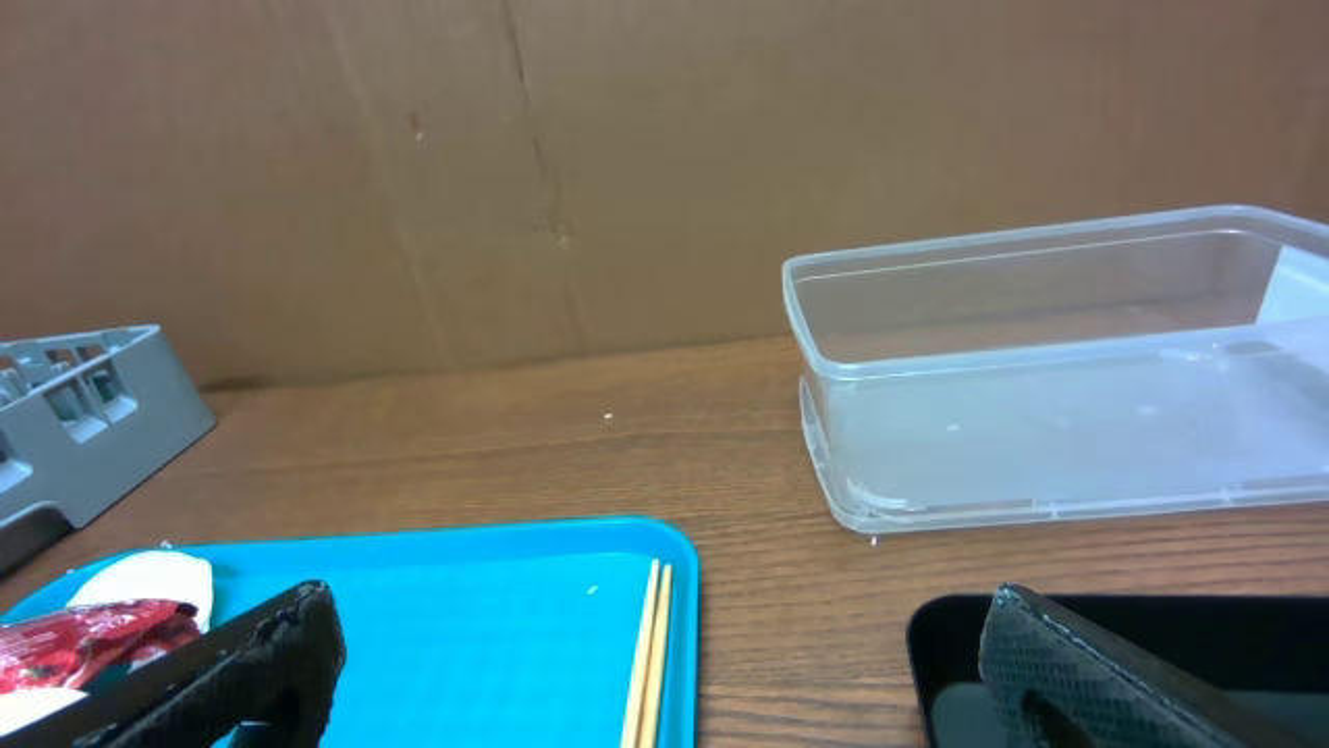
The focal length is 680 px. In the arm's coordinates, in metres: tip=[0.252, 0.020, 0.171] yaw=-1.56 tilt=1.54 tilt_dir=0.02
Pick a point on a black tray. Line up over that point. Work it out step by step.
Black tray: pixel (1249, 643)
Going straight down, the gripper lands: below the picture
Offset right in the picture ≈ 0.196 m
Offset up in the picture ≈ 0.110 m
Picture right, in the arm's axes = (cos(yaw), sin(yaw)) = (cos(-1.56), sin(-1.56)) = (0.011, -1.000)
Picture up, in the arm's axes = (-sin(yaw), cos(yaw)) = (1.000, 0.011)
Move = offset right × picture right + offset up × picture up = 0.196 × (0.011, -1.000) + 0.110 × (1.000, 0.011) = (0.112, -0.195) m
Goal = tip + move = (0.252, 0.020) + (0.112, -0.195) = (0.364, -0.175) m
Distance to move = √(0.112² + (-0.195)²) = 0.225 m
Lined up to begin with (within 0.02 m)? 0.225 ≥ 0.02, so no
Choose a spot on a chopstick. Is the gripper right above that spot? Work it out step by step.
Chopstick: pixel (653, 632)
Going straight down, the gripper lands: below the picture
Offset right in the picture ≈ -0.031 m
Offset up in the picture ≈ 0.163 m
Picture right, in the arm's axes = (cos(yaw), sin(yaw)) = (cos(-1.56), sin(-1.56)) = (0.011, -1.000)
Picture up, in the arm's axes = (-sin(yaw), cos(yaw)) = (1.000, 0.011)
Move = offset right × picture right + offset up × picture up = -0.031 × (0.011, -1.000) + 0.163 × (1.000, 0.011) = (0.163, 0.033) m
Goal = tip + move = (0.252, 0.020) + (0.163, 0.033) = (0.415, 0.053) m
Distance to move = √(0.163² + 0.033²) = 0.166 m
Lined up (within 0.02 m)? 0.166 ≥ 0.02, so no
